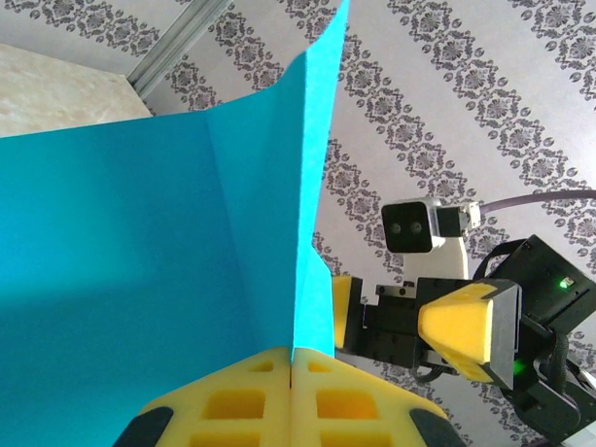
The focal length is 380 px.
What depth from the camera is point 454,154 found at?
0.648 metres

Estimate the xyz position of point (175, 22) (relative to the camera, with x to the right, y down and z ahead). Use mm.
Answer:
(-235, -386, 728)

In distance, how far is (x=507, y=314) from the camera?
8.45 inches

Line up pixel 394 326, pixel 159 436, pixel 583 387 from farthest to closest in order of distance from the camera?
pixel 583 387
pixel 394 326
pixel 159 436

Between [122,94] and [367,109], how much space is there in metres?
0.438

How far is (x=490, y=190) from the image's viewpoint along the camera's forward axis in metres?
0.640

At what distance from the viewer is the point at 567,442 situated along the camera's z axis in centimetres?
31.9

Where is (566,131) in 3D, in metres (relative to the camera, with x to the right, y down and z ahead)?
(0.414, -0.141, 0.597)

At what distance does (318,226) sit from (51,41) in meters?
0.532

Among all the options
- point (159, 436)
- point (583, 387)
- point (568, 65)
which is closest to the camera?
point (159, 436)

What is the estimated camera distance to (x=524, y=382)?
1.014 ft

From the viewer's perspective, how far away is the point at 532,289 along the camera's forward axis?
30.0 cm

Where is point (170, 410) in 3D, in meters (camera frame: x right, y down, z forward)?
(-0.021, 0.032, 0.063)

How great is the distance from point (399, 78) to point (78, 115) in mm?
510

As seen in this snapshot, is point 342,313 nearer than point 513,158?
Yes

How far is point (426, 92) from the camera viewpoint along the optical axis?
0.646 metres

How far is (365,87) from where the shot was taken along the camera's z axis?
67.4 cm

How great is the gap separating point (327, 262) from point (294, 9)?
1.538 feet

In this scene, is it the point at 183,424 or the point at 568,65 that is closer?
the point at 183,424

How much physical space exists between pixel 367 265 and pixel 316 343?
605 millimetres

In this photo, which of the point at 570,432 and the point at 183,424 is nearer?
the point at 183,424

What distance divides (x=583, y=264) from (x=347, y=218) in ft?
1.259

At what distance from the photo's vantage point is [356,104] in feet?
2.240
